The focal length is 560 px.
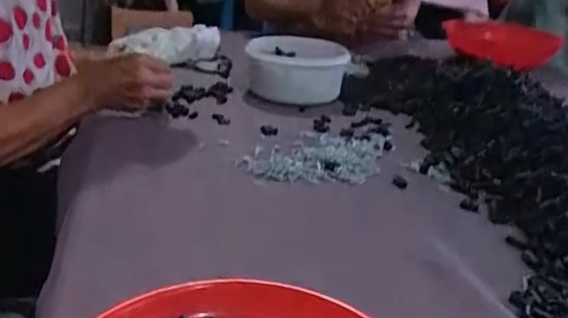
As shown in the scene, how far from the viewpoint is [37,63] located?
0.696 meters

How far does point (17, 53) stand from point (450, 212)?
0.531 m

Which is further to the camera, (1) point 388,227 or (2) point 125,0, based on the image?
(2) point 125,0

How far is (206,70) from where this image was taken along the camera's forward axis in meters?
0.980

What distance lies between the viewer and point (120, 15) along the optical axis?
2183 millimetres

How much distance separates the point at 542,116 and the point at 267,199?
1.128ft

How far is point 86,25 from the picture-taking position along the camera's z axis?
91.97 inches

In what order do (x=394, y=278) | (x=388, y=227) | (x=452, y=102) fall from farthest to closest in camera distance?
(x=452, y=102), (x=394, y=278), (x=388, y=227)

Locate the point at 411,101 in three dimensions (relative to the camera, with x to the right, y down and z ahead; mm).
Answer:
(209, -96, 924)

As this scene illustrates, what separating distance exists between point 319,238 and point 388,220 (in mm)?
86

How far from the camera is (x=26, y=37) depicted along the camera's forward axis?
66.5 cm

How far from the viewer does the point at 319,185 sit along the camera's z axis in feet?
2.003

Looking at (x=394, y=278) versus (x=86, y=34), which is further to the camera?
(x=86, y=34)

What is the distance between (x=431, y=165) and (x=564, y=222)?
0.173m

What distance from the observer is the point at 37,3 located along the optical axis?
687 millimetres

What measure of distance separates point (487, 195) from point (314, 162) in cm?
19.3

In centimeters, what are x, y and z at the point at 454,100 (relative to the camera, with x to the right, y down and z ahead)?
(26.4, -9.1, 86.9)

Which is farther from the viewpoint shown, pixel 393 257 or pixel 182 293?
pixel 393 257

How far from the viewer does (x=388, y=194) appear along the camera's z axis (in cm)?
62.5

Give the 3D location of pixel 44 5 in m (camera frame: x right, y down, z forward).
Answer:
(-0.300, -0.193, 0.703)

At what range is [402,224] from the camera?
644mm

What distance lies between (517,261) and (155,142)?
47.5 centimetres

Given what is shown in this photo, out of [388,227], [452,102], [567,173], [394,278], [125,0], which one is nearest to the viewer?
[567,173]
